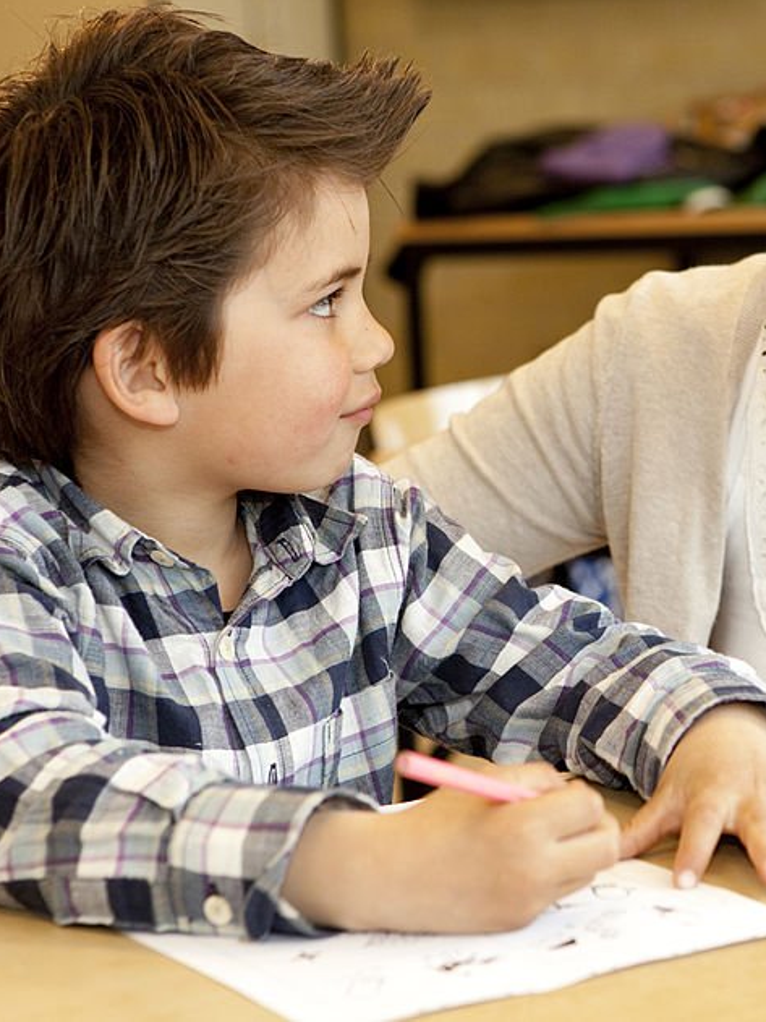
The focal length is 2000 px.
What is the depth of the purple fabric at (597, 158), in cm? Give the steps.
Endpoints: (540, 160), (671, 149)
True size ≈ 28.6 cm
Size in pixels = √((671 − 540)² + (160 − 149)²) = 131 px
Depth = focal length × true size ÷ size in pixels = 2000 × 28.6 ÷ 131 = 436.6 cm
